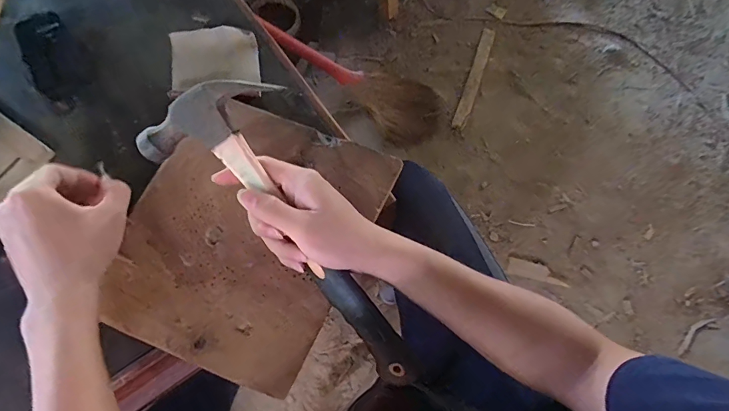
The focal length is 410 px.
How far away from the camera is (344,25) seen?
50.76 inches

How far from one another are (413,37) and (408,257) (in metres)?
1.094

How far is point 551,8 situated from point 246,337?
5.050ft

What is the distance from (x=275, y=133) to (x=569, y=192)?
1.364m

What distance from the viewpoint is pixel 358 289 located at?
1.249ft

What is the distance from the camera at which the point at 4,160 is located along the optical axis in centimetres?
42.2

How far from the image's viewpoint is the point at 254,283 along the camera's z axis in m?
0.396

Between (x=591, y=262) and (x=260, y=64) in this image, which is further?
(x=591, y=262)

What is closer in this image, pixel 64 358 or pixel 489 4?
pixel 64 358

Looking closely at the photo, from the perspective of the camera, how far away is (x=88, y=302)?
32.4 centimetres

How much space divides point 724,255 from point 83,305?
149.4 centimetres

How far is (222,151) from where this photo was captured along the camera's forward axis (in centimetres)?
34.9

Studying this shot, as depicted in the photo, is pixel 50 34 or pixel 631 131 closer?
pixel 50 34

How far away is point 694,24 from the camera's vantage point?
4.313 ft

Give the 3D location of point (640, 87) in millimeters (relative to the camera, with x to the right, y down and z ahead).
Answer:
(847, -363, 1253)

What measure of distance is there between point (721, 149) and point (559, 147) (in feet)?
1.406

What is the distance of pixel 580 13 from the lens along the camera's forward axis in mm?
1359

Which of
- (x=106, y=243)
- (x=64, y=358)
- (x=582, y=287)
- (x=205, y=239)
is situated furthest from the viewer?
(x=582, y=287)

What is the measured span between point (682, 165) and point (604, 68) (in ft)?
1.218

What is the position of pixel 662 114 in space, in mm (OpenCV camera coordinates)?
(907, -277, 1245)

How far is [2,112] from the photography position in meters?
0.451

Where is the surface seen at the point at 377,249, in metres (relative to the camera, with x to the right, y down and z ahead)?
(0.011, 0.039, 0.357)

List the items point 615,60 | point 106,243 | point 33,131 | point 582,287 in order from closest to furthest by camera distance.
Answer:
point 106,243 → point 33,131 → point 582,287 → point 615,60
